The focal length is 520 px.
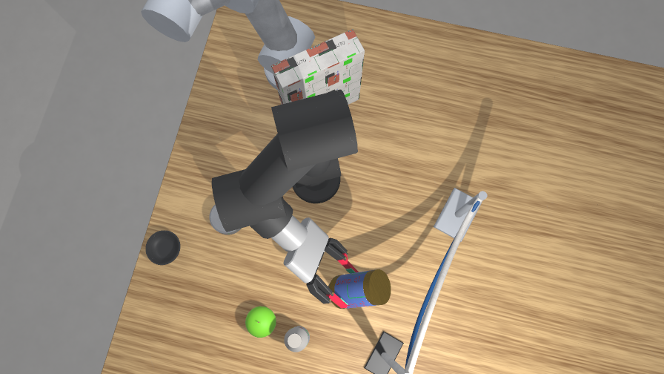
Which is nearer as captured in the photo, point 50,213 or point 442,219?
point 442,219

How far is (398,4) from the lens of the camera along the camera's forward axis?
7.037ft

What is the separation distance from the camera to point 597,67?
1.410 m

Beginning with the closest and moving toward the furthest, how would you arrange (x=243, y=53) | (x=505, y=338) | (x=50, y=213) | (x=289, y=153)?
1. (x=289, y=153)
2. (x=505, y=338)
3. (x=243, y=53)
4. (x=50, y=213)

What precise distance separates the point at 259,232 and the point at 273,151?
0.183 meters

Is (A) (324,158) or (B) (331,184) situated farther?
(B) (331,184)

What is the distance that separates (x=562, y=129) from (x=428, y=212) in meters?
0.425

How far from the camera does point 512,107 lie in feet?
4.544

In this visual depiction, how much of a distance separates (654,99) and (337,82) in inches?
34.03

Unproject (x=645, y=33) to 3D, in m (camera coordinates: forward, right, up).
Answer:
(2.109, 1.272, 0.623)

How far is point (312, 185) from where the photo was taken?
1.249 metres

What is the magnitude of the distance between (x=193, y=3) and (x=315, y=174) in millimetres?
419

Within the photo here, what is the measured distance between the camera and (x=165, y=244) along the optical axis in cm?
130.3

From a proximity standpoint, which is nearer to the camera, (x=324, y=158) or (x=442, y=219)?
(x=324, y=158)

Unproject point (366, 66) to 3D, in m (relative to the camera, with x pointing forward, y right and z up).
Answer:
(1.414, 0.094, 0.327)

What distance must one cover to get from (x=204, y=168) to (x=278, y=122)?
2.251ft

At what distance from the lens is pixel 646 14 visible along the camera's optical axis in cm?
212.8

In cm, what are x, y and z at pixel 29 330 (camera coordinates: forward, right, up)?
(185.7, -108.0, -51.2)

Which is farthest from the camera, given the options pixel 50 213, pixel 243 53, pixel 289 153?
pixel 50 213

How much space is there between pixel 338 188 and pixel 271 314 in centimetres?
34.9

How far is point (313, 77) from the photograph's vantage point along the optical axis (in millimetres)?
1134

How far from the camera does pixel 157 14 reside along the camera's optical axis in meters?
1.023

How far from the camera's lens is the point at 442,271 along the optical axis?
104.0 cm
